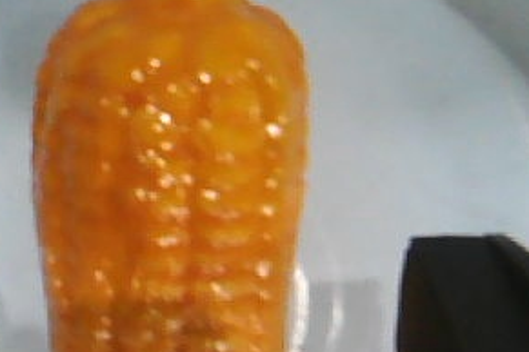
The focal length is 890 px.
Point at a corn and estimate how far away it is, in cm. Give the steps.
Pixel: (169, 100)
Edges: (40, 240), (295, 240)
Size in the image = 295 - 40 = 255 px
Actual size ≈ 3.9 cm
Distance = focal length × actual size / size in the image = 890 × 3.9 / 255 = 13.6 cm
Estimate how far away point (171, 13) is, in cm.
13.3
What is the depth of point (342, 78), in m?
0.17
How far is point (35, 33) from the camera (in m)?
0.17
